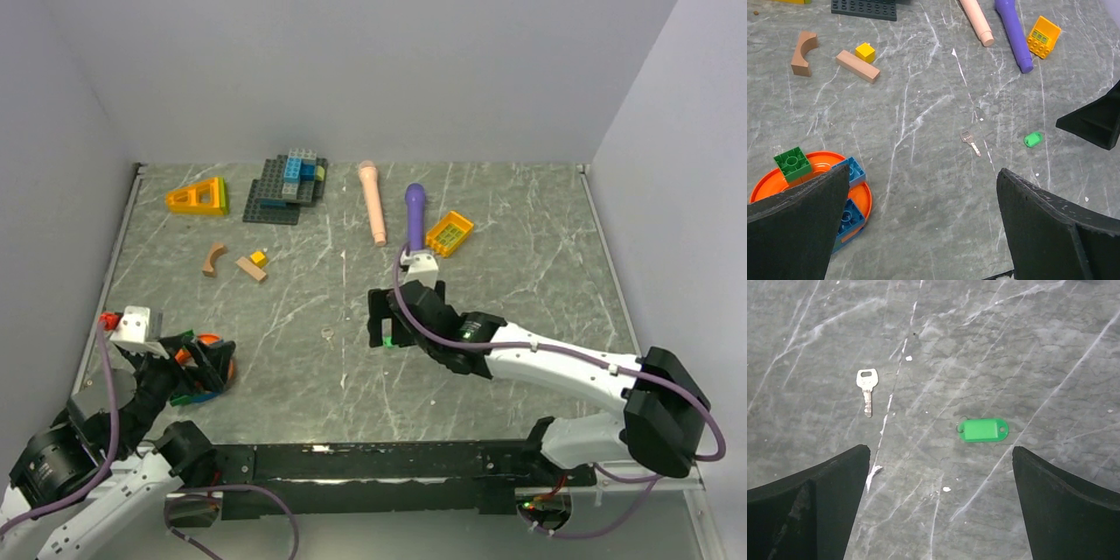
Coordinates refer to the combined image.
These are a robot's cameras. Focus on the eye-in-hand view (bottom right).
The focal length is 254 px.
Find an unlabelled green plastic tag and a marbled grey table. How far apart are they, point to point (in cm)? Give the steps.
Unlabelled green plastic tag: at (983, 430), depth ≈ 24.7 cm
Marbled grey table: at (1076, 367), depth ≈ 23.5 cm
Gap across the image ≈ 10.4 cm
Depth gap = 24.7 − 23.5 = 1.2 cm
Total distance = √(gap across the image² + depth gap²) = √(10.4² + 1.2²) = 10.5 cm
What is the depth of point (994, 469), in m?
0.250
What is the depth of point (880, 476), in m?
0.276
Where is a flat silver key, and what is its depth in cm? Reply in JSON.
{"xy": [866, 391], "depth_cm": 28.0}
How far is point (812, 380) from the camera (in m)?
0.296
